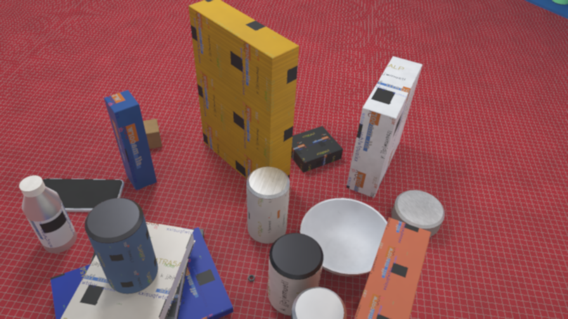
quick q: the point at (52, 40) under 2600 mm from the cam? Answer yes or no.
Yes.
i need the depth for the can @ (419, 210)
Answer in mm.
Approximately 774 mm.
Distance from the phone @ (84, 192) to the bottle @ (47, 215)? Answer in mm.
Approximately 143 mm.
